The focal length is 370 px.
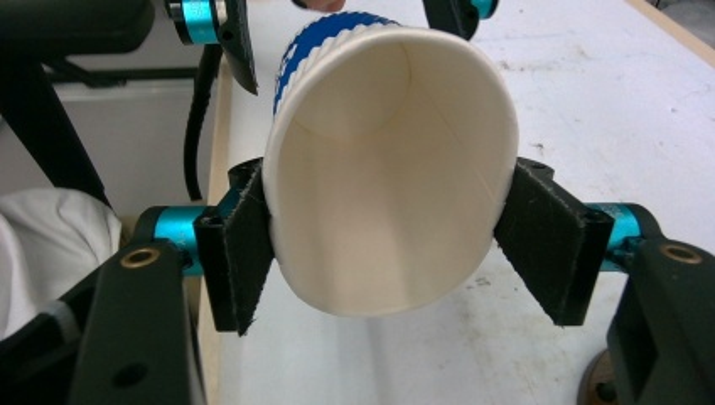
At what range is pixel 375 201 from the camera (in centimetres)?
14.1

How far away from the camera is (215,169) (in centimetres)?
28.8

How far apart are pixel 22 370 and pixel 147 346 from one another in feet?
0.08

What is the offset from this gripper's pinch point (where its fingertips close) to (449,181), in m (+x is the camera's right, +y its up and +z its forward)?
(0.021, 0.013, 0.007)

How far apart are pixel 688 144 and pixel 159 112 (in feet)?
4.67

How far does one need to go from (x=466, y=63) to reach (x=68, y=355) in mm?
96

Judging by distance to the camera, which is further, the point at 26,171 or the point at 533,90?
the point at 26,171

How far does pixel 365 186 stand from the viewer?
14.7 centimetres

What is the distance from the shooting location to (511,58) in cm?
39.4

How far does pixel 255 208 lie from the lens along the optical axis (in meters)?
0.09

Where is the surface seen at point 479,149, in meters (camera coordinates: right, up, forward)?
(0.034, 0.015, 0.103)

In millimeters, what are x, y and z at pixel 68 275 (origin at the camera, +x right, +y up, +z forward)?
(-227, -58, 285)

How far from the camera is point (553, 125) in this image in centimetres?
32.8

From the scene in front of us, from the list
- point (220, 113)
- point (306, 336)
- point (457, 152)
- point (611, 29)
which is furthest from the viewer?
point (611, 29)

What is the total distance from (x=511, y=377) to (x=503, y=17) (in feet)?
1.37

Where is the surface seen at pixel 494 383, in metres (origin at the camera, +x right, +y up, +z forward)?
(0.075, -0.099, 0.198)

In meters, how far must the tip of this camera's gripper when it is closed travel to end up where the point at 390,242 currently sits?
0.02

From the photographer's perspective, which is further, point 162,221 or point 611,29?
point 611,29

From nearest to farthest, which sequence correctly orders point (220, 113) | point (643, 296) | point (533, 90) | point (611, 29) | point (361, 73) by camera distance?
1. point (643, 296)
2. point (361, 73)
3. point (220, 113)
4. point (533, 90)
5. point (611, 29)

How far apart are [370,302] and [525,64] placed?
372 mm

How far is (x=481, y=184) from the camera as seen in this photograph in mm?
105

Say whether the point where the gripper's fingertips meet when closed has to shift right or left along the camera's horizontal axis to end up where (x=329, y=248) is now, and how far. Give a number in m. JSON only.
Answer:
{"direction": "left", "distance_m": 0.018}

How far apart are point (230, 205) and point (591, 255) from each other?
7.6 centimetres

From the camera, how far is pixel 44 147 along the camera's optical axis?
40.9 centimetres

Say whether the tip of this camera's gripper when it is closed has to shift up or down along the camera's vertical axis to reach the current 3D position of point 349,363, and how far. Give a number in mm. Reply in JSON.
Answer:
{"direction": "down", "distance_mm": 83}

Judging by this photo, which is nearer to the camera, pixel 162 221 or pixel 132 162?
pixel 162 221

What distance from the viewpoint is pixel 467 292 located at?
22.9 cm
